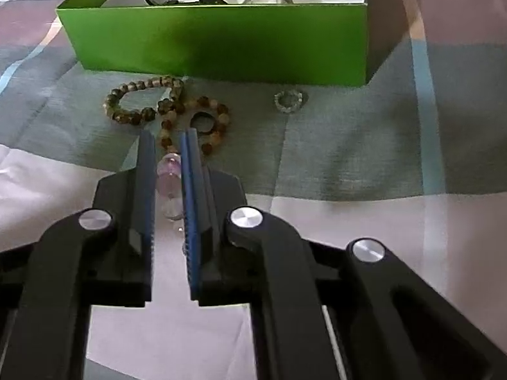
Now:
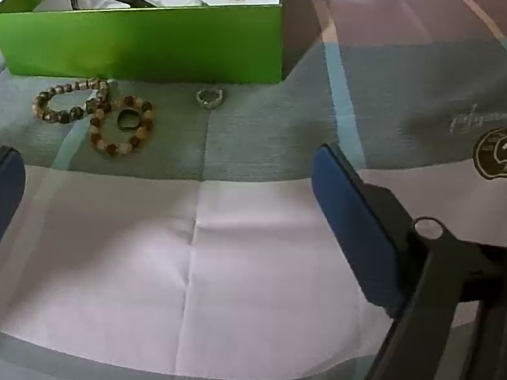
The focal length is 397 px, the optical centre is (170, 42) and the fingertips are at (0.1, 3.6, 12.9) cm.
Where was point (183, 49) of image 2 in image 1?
[260, 50]
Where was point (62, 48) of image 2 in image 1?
[134, 42]
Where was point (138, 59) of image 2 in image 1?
[214, 55]
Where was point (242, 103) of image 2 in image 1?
[323, 107]
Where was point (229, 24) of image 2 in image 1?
[310, 21]
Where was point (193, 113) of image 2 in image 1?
[271, 118]
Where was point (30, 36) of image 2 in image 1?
[101, 30]
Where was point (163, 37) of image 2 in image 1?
[240, 33]
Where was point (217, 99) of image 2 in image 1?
[296, 103]
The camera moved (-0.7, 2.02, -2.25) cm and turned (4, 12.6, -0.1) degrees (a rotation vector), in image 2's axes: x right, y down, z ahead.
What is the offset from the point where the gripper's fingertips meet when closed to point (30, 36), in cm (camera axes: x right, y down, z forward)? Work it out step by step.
In image 1: (101, 30)
Lens distortion: too large to triangulate
Depth: about 35.8 cm
Right of the camera: about -13.3 cm
Down from the camera: about -0.6 cm
From the fingertips = (right, down, depth) - fingertips = (-13.3, -0.6, 35.8) - (0.1, 3.6, 12.9) = (-13.4, -4.2, 22.9) cm
Between the fingers? no
